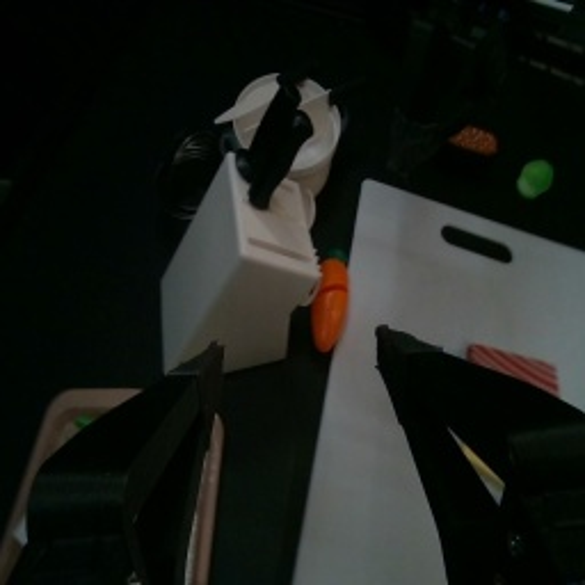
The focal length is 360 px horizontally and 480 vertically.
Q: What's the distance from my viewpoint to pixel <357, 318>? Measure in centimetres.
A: 36.2 cm
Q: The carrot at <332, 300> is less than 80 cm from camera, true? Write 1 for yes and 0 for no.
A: 1
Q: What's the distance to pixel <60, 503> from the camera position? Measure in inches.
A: 2.7 in
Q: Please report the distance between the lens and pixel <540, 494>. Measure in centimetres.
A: 7.1 cm
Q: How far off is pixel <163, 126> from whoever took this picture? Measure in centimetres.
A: 44.2 cm
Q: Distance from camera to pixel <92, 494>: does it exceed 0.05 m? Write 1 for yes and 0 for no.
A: 1
